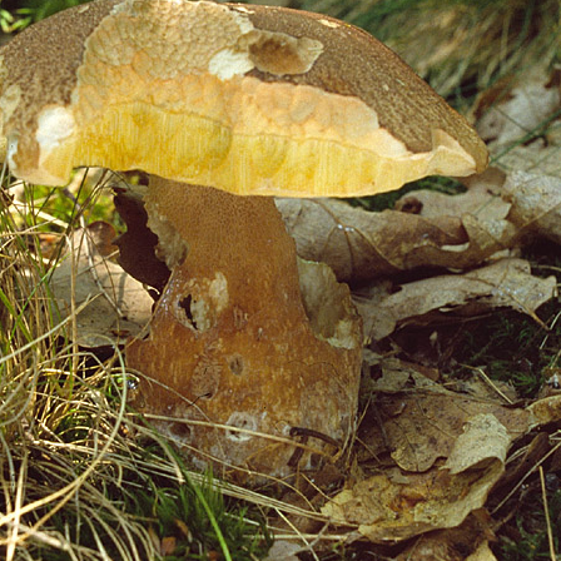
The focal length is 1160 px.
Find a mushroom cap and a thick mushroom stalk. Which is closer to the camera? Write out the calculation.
Mushroom cap: pixel (218, 100), depth ≈ 25.5 cm
Thick mushroom stalk: pixel (241, 337), depth ≈ 29.7 cm
Comparison: 25.5 < 29.7
Closer to the camera: mushroom cap
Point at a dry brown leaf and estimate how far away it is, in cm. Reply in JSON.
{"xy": [400, 233], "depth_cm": 39.0}
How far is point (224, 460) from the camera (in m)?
0.293
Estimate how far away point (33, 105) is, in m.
0.256
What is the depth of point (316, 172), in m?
0.253
